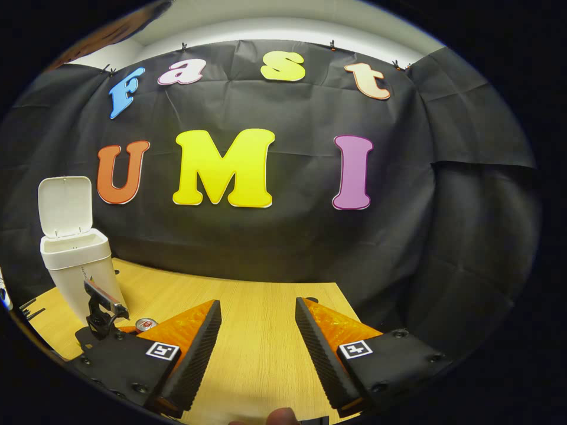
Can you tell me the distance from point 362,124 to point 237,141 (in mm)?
504

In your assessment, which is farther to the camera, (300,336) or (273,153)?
(273,153)

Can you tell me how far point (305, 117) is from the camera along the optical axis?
63.0cm

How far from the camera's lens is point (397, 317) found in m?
0.731

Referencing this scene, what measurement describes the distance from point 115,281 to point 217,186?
19.20 inches

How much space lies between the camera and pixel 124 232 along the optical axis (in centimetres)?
60.7

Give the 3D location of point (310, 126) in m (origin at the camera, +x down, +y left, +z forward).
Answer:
(-0.362, -0.108, 0.634)

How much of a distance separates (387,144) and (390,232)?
1.357ft

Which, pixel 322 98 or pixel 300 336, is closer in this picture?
pixel 300 336

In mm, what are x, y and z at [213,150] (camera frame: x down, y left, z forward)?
(-253, 243, 611)

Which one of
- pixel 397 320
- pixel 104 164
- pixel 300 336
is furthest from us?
pixel 397 320

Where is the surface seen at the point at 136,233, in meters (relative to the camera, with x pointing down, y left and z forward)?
(0.097, 0.612, 0.620)

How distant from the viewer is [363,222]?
0.705 meters

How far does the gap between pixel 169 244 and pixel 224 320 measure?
15.97 inches

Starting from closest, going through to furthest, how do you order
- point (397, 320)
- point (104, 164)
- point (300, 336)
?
point (300, 336), point (104, 164), point (397, 320)

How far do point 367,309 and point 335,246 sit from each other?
0.475 metres

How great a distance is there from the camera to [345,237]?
0.714 metres

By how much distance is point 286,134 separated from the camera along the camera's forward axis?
0.629 meters

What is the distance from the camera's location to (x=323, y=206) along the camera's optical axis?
0.675m

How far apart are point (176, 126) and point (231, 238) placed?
0.553m

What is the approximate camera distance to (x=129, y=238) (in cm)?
61.8

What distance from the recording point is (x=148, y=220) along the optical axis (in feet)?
2.037

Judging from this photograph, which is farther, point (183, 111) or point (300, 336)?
point (183, 111)
